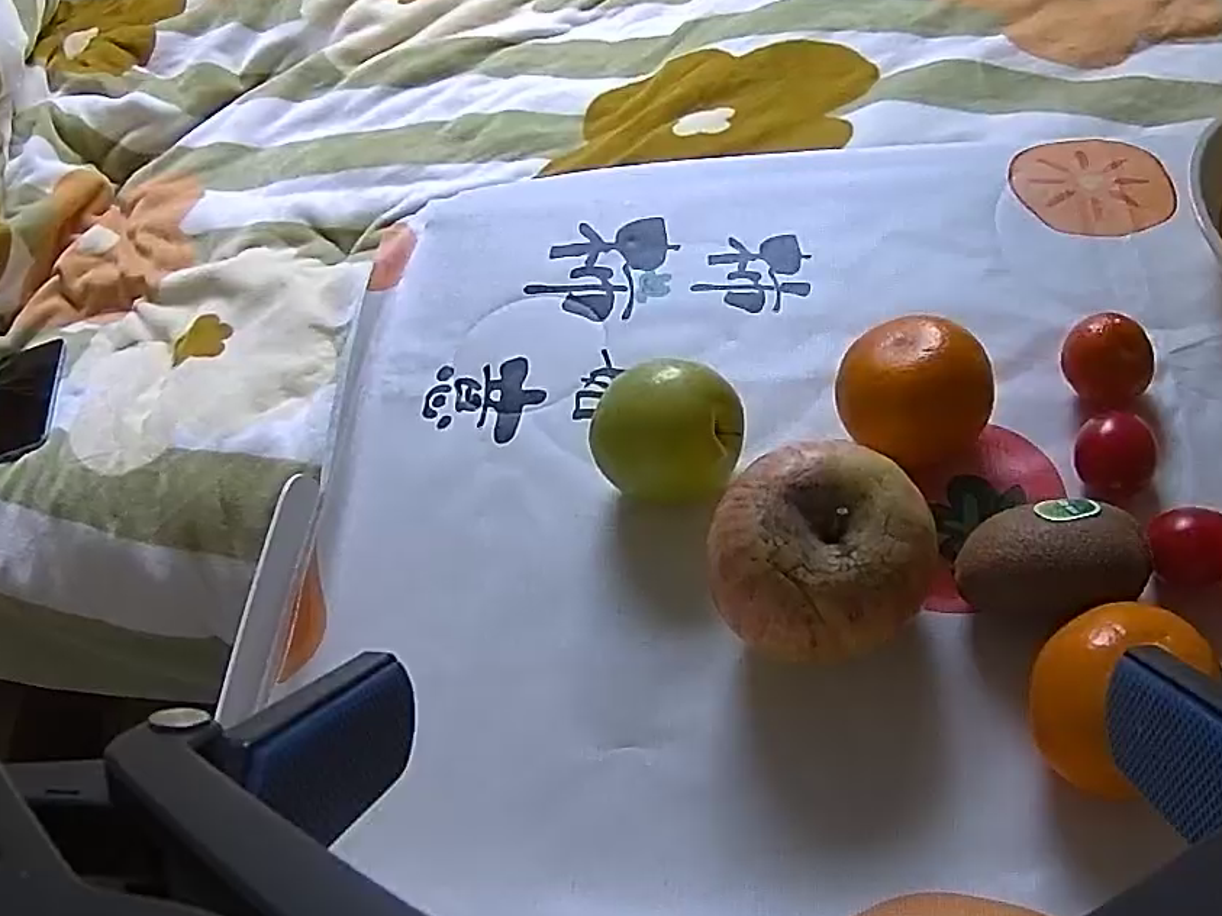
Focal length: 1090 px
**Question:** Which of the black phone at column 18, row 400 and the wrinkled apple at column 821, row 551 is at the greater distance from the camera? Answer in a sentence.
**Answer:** Between the black phone at column 18, row 400 and the wrinkled apple at column 821, row 551, the more distant from the lens is the black phone.

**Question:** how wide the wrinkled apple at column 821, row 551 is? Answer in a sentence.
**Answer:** A grasp on the wrinkled apple at column 821, row 551 requires a jaw opening of about 7.0 centimeters.

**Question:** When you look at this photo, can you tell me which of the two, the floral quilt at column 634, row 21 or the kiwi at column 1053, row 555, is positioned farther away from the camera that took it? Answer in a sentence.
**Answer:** Of the floral quilt at column 634, row 21 and the kiwi at column 1053, row 555, the one farther from the camera is the floral quilt.

